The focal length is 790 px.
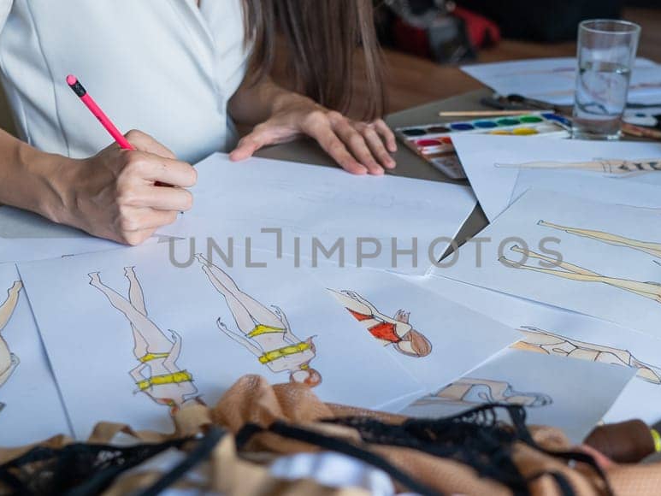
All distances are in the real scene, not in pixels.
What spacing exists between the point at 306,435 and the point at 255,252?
1.25ft

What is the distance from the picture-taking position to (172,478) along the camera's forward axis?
368mm

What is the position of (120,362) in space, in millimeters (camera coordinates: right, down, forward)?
(-157, 85, 599)

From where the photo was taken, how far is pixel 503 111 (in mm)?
1184

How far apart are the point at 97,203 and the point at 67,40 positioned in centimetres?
31

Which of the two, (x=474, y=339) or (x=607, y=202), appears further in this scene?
(x=607, y=202)

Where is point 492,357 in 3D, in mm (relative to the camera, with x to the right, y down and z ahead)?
(124, 84, 601)

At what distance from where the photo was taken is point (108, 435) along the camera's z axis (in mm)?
490

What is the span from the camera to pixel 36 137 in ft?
3.51

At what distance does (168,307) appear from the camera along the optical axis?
0.67 m

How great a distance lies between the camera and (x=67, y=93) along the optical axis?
40.2 inches

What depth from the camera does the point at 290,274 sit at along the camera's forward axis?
726mm

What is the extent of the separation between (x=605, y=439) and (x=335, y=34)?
81cm

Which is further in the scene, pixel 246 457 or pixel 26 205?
pixel 26 205

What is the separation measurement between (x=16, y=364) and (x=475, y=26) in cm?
359

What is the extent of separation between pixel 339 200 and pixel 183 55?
343mm

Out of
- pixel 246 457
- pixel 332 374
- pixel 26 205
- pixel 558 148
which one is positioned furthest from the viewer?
pixel 558 148

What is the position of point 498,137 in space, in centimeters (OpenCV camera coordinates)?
(23, -15, 105)

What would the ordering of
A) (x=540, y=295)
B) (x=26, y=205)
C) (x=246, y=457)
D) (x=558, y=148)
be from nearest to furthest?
(x=246, y=457) → (x=540, y=295) → (x=26, y=205) → (x=558, y=148)

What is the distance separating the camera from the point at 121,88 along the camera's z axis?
104 cm

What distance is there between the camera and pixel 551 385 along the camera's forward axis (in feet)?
1.86

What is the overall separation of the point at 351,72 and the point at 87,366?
2.36 feet
